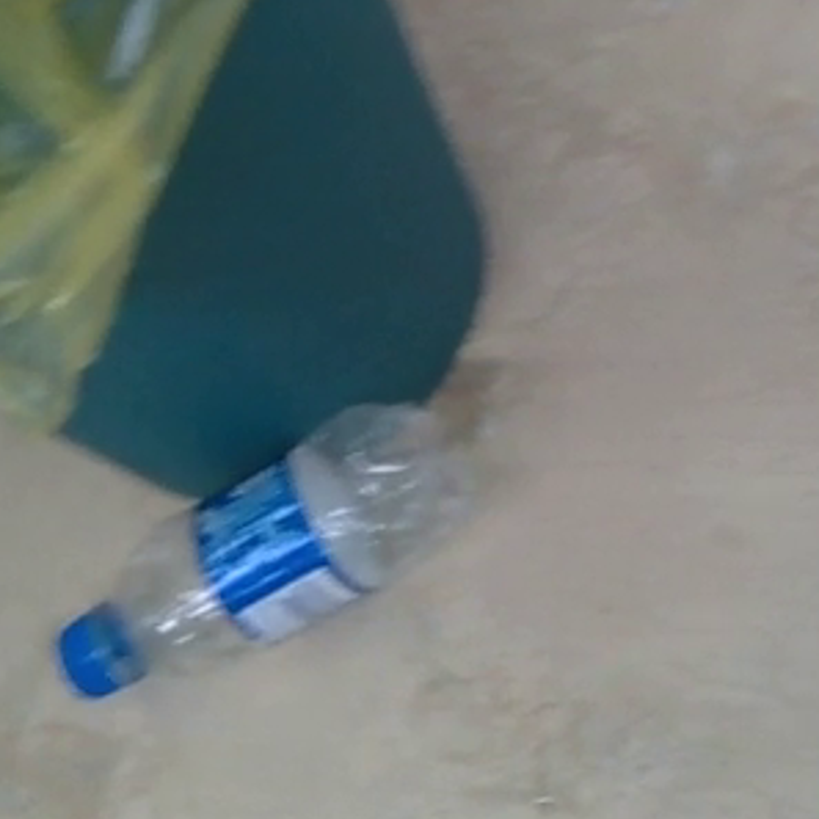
Q1. Scanning the image column by column from left to right, which do you reach first, the cap located at 97,654 or the bottle located at 318,530?
A1. the cap

Q2. If someone pokes the right side of the cap located at 97,654 from the camera's perspective, does it slide farther or closer with respect to the bottle located at 318,530?
A2. farther

Q3. If a lid made to fit the bottle located at 318,530 were put over the cap located at 97,654, would it be too small?
A3. no

Q4. Would turning the camera right swing it toward or away from the bin located at 194,241?
A4. away from

Q5. From the viewpoint of someone looking back toward the camera, is the bin located at 194,241 on their right or left?
A5. right

